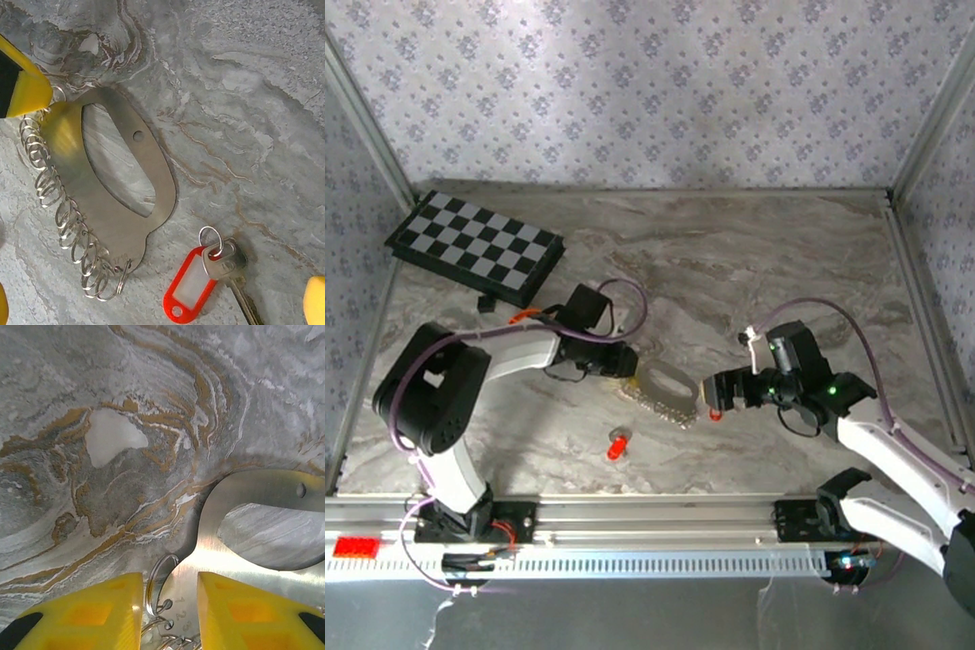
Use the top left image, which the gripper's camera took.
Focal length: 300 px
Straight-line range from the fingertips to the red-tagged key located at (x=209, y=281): 9 centimeters.
